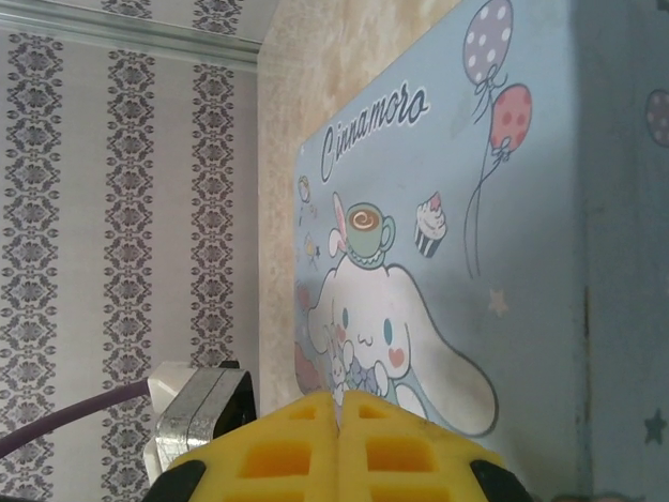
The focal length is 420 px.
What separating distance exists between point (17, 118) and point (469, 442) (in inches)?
31.44

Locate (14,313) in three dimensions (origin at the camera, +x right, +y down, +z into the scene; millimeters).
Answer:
(-476, 92, 622)

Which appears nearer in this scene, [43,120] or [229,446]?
[229,446]

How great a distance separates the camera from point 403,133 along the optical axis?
123 millimetres

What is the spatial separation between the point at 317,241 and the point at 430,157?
0.306 ft

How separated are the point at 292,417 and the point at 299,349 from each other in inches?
5.72

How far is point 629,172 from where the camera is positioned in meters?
0.08

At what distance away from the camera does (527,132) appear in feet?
0.26

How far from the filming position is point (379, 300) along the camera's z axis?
138 mm

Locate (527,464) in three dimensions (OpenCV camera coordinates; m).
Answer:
(0.037, 0.041, 0.080)

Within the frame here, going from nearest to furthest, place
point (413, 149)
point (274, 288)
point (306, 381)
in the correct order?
1. point (413, 149)
2. point (306, 381)
3. point (274, 288)

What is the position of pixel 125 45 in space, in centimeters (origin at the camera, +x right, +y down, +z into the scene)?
(-34.7, -34.2, 69.8)

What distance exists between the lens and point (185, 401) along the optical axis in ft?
0.53

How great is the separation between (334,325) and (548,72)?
0.408 ft

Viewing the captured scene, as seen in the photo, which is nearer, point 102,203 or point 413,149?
point 413,149

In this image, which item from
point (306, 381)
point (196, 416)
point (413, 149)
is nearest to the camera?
point (413, 149)

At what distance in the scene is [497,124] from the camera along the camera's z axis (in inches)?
3.44

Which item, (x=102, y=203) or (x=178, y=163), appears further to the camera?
(x=178, y=163)

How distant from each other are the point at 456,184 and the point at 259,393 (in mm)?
675

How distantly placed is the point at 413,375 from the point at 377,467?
48 mm

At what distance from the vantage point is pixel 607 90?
7.4 centimetres

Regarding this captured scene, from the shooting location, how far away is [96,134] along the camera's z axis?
26.76 inches

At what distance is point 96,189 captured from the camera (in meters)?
0.67
